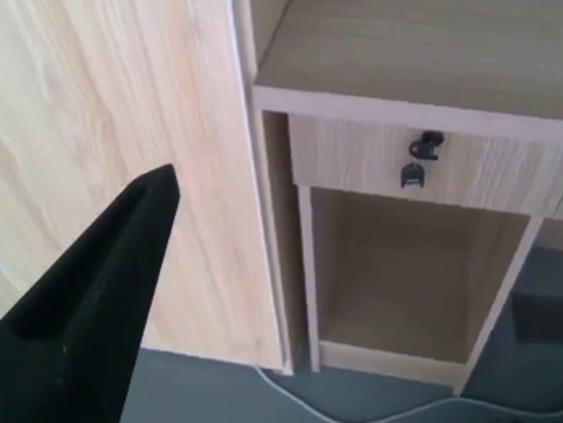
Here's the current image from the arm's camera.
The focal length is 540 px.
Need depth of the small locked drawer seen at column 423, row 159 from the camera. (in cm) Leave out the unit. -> 51.8
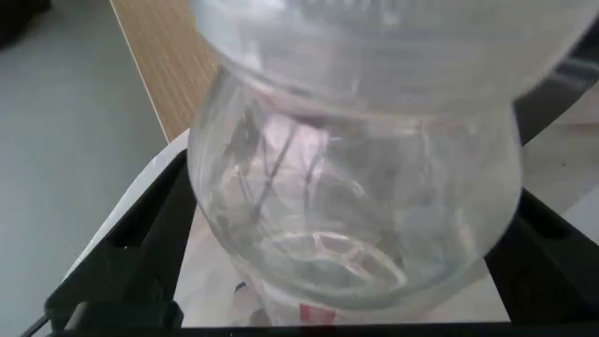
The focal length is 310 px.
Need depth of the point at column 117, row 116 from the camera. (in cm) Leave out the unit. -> 110.8
